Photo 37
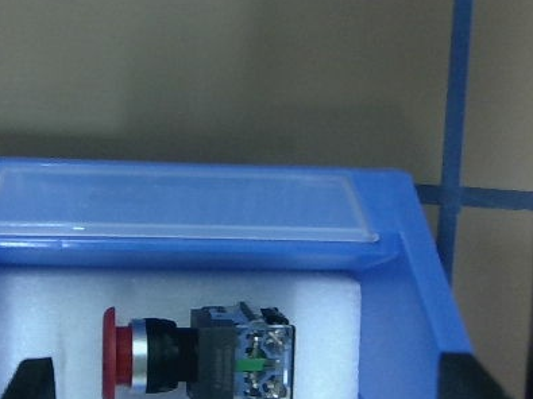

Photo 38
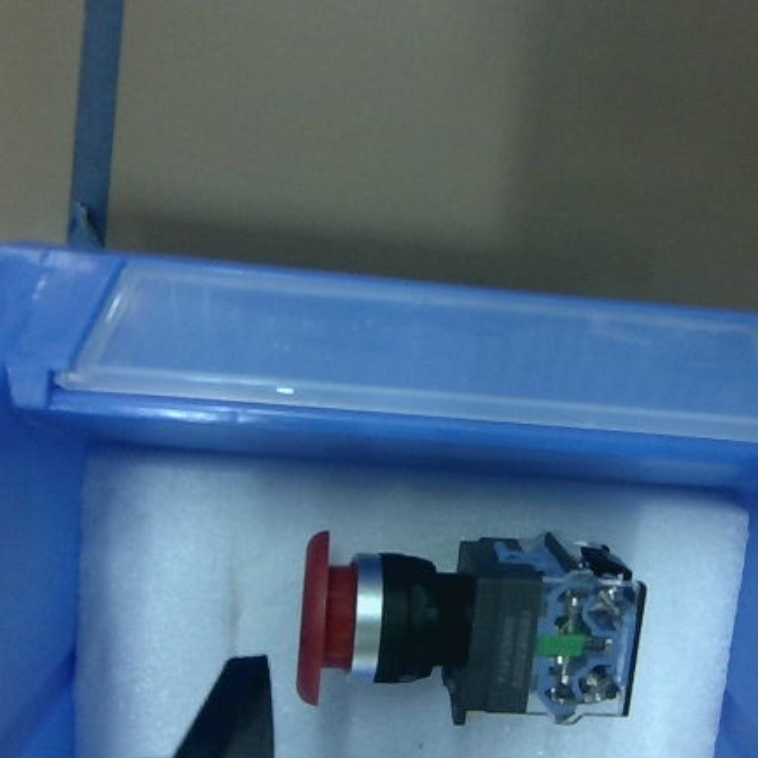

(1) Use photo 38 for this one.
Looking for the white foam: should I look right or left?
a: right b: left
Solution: b: left
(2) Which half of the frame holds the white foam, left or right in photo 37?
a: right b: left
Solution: b: left
